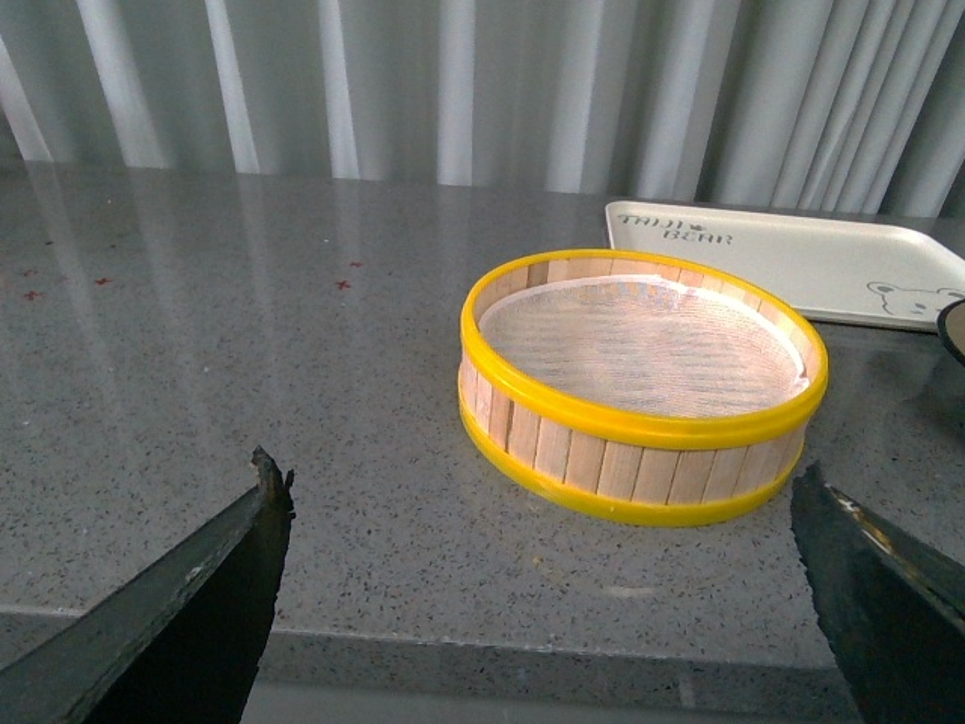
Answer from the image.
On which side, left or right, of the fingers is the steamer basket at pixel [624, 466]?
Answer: Right
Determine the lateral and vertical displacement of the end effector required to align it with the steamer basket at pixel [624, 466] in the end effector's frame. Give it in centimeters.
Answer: Right by 6.1 cm; down by 11.7 cm
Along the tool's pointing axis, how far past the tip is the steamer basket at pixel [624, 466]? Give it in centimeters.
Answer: 15.4 cm
